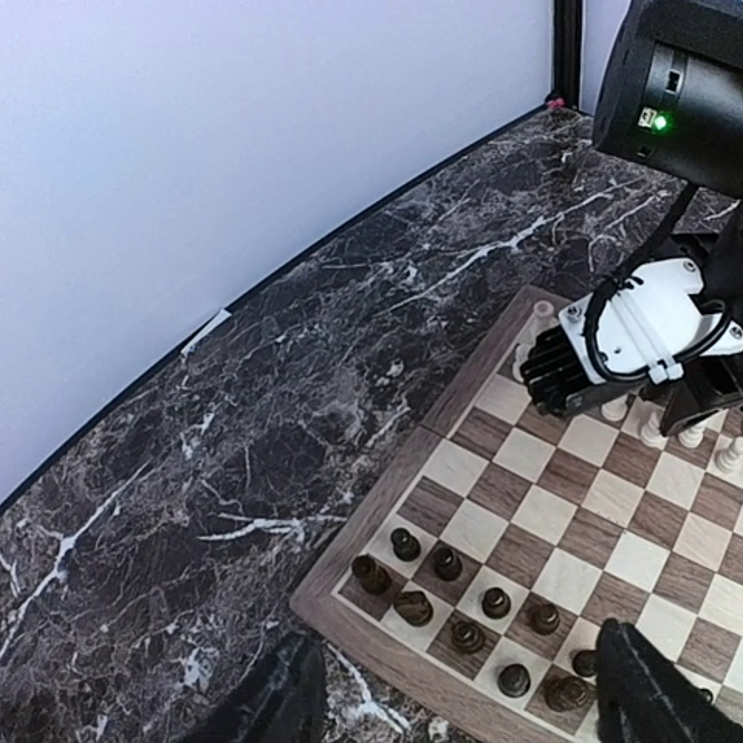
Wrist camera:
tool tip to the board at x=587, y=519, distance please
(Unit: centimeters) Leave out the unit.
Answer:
21.9
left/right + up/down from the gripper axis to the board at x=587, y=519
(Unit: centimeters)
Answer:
7.7 right and 11.0 down
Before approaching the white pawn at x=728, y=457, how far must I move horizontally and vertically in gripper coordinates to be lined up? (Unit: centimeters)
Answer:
17.0 right and 8.0 down
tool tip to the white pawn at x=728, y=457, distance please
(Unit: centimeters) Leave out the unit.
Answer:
26.6
